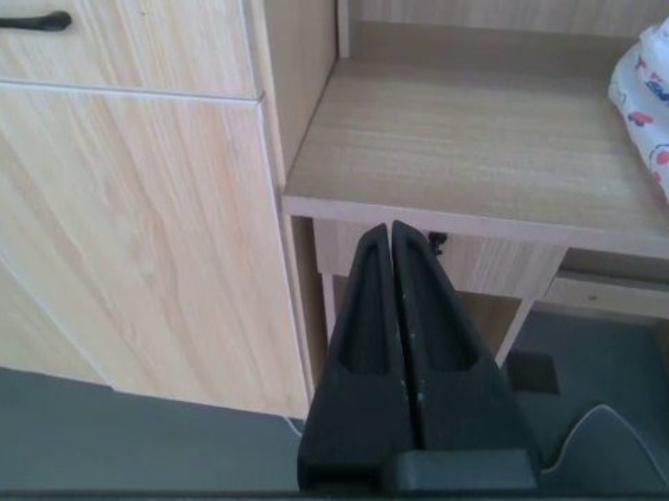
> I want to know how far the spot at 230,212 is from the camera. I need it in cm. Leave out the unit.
52.6
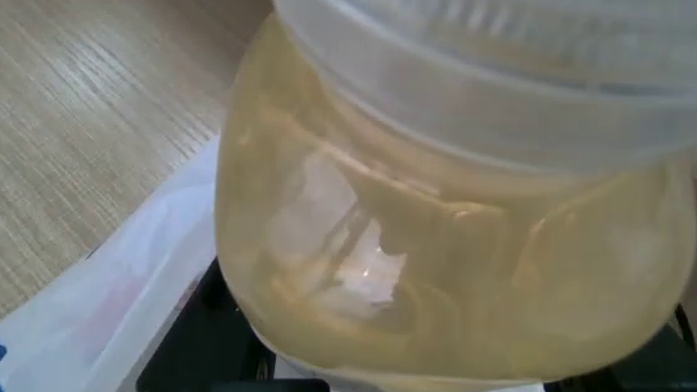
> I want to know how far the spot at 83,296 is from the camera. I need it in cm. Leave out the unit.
18.4
